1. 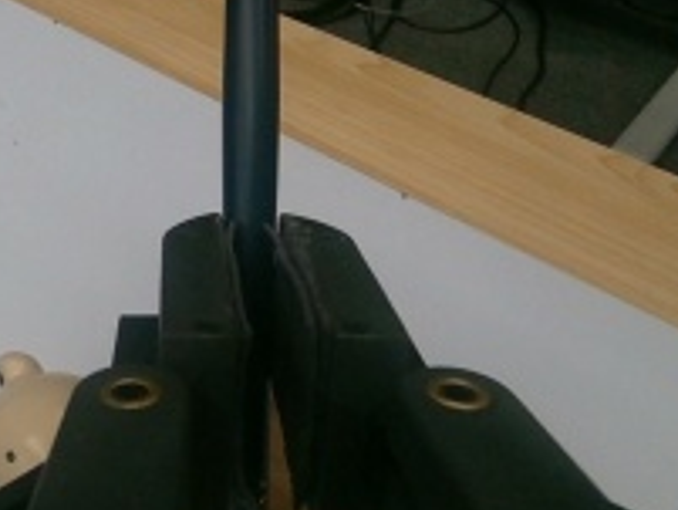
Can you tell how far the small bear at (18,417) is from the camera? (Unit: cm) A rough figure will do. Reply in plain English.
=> In camera coordinates, the small bear at (18,417) has a depth of 11cm.
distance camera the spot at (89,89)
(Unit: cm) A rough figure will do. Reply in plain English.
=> From the viewpoint of this photo, the spot at (89,89) is 32cm away.
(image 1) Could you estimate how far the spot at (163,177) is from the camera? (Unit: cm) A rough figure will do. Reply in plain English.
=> The distance between the camera and the spot at (163,177) comes out to 29cm.
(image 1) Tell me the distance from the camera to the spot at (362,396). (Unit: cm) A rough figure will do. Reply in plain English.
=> Measured from the camera, the spot at (362,396) is 8cm away.
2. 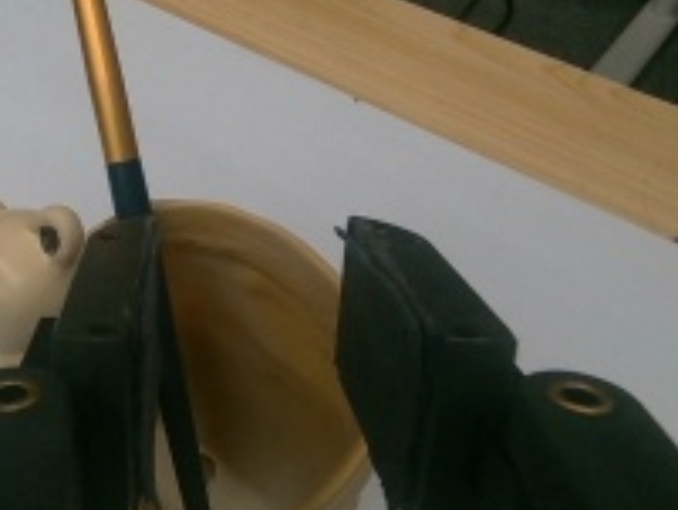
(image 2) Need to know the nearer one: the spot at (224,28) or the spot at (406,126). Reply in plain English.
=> Weighing the spot at (224,28) against the spot at (406,126) for camera distance, the nearer is the spot at (406,126).
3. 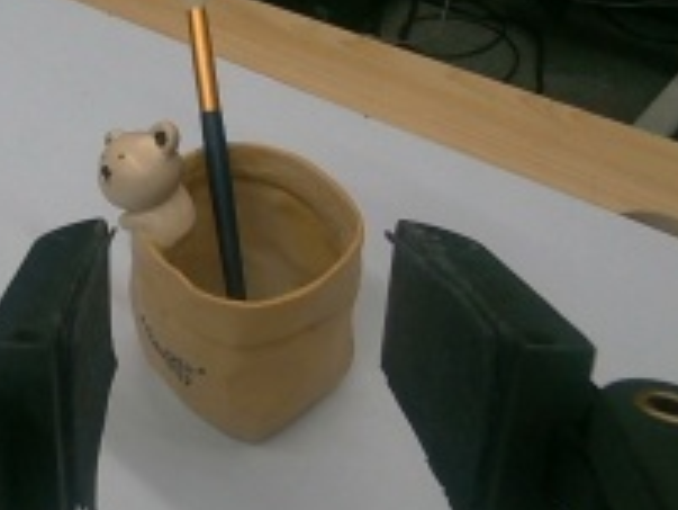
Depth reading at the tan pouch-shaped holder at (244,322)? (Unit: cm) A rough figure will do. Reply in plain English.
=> The tan pouch-shaped holder at (244,322) sits 21cm from the camera.
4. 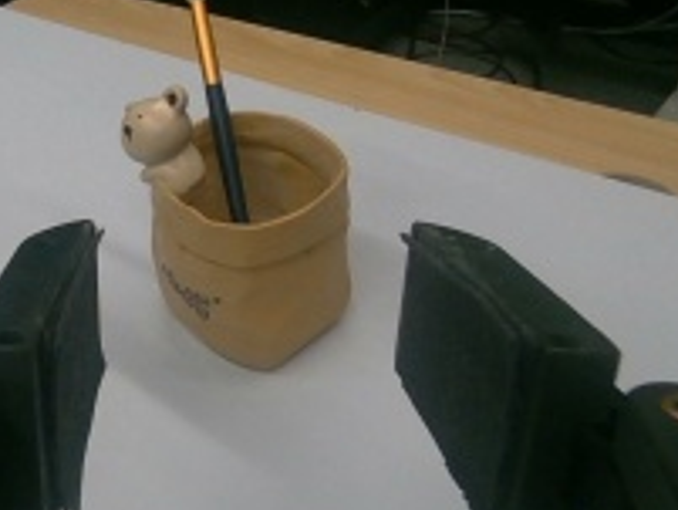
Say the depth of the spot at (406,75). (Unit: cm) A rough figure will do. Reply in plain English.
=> Along the camera's viewing axis, the spot at (406,75) is 52cm out.
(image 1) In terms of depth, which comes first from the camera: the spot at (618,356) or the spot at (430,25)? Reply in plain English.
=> Weighing the spot at (618,356) against the spot at (430,25) for camera distance, the nearer is the spot at (618,356).
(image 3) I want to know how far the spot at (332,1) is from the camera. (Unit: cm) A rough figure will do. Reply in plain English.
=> The z-distance from the camera to the spot at (332,1) is 174cm.
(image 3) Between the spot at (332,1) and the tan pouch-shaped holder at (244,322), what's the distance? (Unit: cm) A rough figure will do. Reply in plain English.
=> Straight-line distance, the spot at (332,1) to the tan pouch-shaped holder at (244,322): 165cm.
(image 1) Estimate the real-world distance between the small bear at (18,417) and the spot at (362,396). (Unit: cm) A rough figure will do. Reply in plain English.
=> Going straight from the small bear at (18,417) to the spot at (362,396) covers 6cm.
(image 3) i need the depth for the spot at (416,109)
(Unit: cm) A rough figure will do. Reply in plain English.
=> The picture puts the spot at (416,109) at a depth of 45cm.
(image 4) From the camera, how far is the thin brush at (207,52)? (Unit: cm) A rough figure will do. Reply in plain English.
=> The thin brush at (207,52) is at a depth of 29cm.
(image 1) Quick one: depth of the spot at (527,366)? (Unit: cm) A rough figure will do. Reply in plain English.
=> By my estimate, the spot at (527,366) is 25cm from the camera.
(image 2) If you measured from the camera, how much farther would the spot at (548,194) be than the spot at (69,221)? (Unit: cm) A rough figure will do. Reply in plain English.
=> Taking the spot at (69,221) as the reference, the spot at (548,194) is farther away by 16cm.
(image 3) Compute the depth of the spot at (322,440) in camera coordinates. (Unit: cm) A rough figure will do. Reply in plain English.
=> The distance from the camera to the spot at (322,440) is 27cm.
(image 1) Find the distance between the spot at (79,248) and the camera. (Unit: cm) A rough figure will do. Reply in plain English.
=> Looking through the camera, the spot at (79,248) is about 26cm away.
